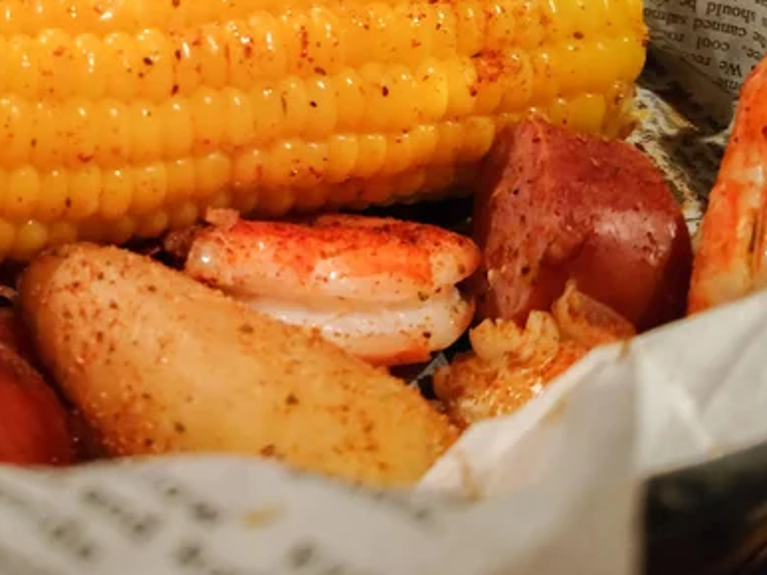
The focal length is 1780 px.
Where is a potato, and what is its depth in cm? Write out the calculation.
Pixel: (215, 371)
Endpoints: (20, 300), (437, 455)
Span in pixels = √((437 − 20)² + (455 − 300)²) = 445 px
Real span ≈ 6.1 cm
Depth = focal length × real span ÷ span in pixels = 1780 × 6.1 ÷ 445 = 24.4 cm
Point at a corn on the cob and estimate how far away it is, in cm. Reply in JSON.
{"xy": [203, 78], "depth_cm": 27.9}
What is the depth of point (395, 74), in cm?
28.6
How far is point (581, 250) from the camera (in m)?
0.27
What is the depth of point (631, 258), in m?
0.27
